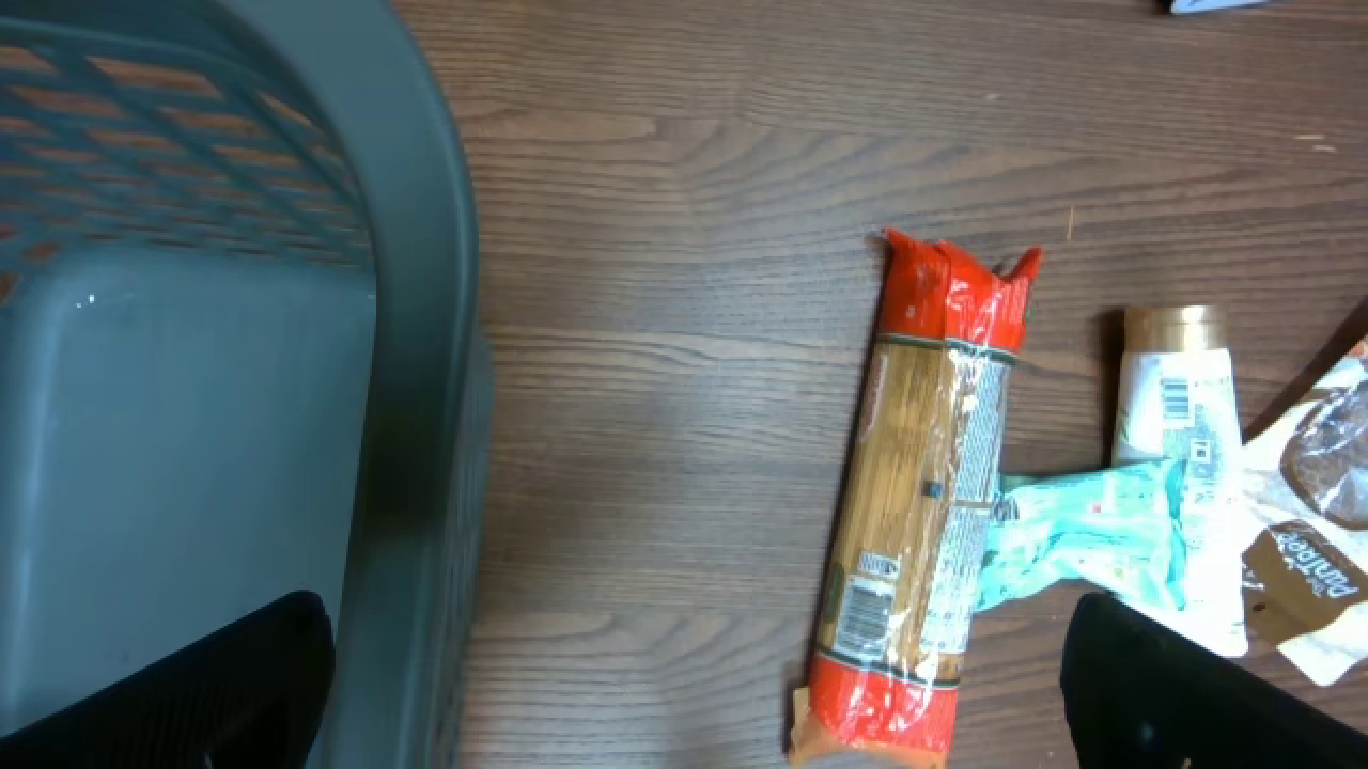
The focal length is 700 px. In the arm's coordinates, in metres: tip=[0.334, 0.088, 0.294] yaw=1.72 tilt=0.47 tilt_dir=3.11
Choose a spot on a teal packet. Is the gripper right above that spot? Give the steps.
Teal packet: pixel (1084, 526)
Going straight down, the gripper lands at: (634, 448)
Offset right in the picture ≈ 0.252 m
Offset up in the picture ≈ -0.041 m
Picture right, in the arm's axes = (cos(yaw), sin(yaw)) = (cos(1.72), sin(1.72)) = (-0.149, 0.989)
Picture up, in the arm's axes = (-sin(yaw), cos(yaw)) = (-0.989, -0.149)
Move = offset right × picture right + offset up × picture up = 0.252 × (-0.149, 0.989) + (-0.041) × (-0.989, -0.149) = (0.003, 0.255) m
Goal = tip + move = (0.334, 0.088) + (0.003, 0.255) = (0.337, 0.343) m
Length of the move = √(0.003² + 0.255²) = 0.255 m
Lined up (within 0.02 m)? 0.255 ≥ 0.02, so no
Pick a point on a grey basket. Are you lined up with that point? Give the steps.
Grey basket: pixel (240, 265)
Going straight down, the gripper lands at: (634, 448)
Offset right in the picture ≈ -0.207 m
Offset up in the picture ≈ 0.095 m
Picture right, in the arm's axes = (cos(yaw), sin(yaw)) = (cos(1.72), sin(1.72)) = (-0.149, 0.989)
Picture up, in the arm's axes = (-sin(yaw), cos(yaw)) = (-0.989, -0.149)
Move = offset right × picture right + offset up × picture up = -0.207 × (-0.149, 0.989) + 0.095 × (-0.989, -0.149) = (-0.063, -0.219) m
Goal = tip + move = (0.334, 0.088) + (-0.063, -0.219) = (0.271, -0.131) m
Length of the move = √((-0.063)² + (-0.219)²) = 0.228 m
Lined up (within 0.02 m)? 0.228 ≥ 0.02, so no
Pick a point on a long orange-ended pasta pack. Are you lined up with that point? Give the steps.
Long orange-ended pasta pack: pixel (877, 703)
Going straight down, the gripper lands at: (634, 448)
Offset right in the picture ≈ 0.132 m
Offset up in the picture ≈ -0.136 m
Picture right, in the arm's axes = (cos(yaw), sin(yaw)) = (cos(1.72), sin(1.72)) = (-0.149, 0.989)
Picture up, in the arm's axes = (-sin(yaw), cos(yaw)) = (-0.989, -0.149)
Move = offset right × picture right + offset up × picture up = 0.132 × (-0.149, 0.989) + (-0.136) × (-0.989, -0.149) = (0.115, 0.151) m
Goal = tip + move = (0.334, 0.088) + (0.115, 0.151) = (0.449, 0.239) m
Length of the move = √(0.115² + 0.151²) = 0.190 m
Lined up (within 0.02 m)? 0.190 ≥ 0.02, so no
